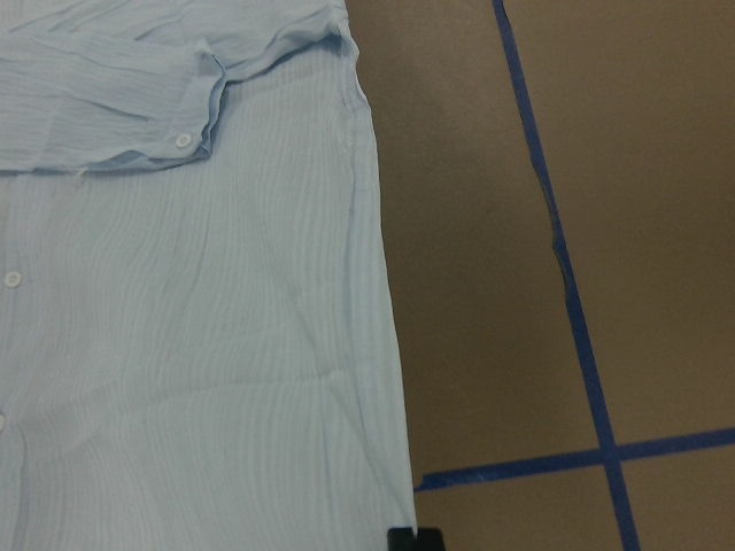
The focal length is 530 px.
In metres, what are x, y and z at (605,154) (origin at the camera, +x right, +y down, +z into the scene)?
(0.172, -0.087, 0.385)

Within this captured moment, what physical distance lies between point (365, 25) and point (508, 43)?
0.375 feet

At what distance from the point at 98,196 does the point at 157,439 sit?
0.17 metres

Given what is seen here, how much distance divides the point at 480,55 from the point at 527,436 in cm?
28.5

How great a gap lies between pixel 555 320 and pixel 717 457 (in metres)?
0.13

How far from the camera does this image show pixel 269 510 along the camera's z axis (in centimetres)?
29.9

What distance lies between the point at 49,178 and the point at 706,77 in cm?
48.6

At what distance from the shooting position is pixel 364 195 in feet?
1.08

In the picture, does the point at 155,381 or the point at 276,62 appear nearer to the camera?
the point at 155,381

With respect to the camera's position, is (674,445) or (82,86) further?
(82,86)

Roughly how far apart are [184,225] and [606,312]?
0.940 ft

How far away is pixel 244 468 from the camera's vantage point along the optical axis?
0.30 metres

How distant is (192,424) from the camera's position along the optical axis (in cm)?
30.8

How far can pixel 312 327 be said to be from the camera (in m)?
0.31

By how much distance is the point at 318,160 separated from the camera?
0.34 m

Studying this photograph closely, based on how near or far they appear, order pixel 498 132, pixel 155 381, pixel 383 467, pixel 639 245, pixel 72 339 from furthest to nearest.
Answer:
pixel 498 132, pixel 639 245, pixel 72 339, pixel 155 381, pixel 383 467

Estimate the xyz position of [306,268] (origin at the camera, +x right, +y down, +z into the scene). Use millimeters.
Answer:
(-38, -3, 319)

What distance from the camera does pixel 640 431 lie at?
0.34 meters

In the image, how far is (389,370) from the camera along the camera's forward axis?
25.2 cm

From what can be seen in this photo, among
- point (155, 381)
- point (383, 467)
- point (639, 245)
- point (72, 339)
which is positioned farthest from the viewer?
point (639, 245)

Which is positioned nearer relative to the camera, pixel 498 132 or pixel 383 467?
pixel 383 467

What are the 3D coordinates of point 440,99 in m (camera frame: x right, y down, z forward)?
(0.055, -0.134, 0.407)

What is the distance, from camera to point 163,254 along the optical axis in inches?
13.51
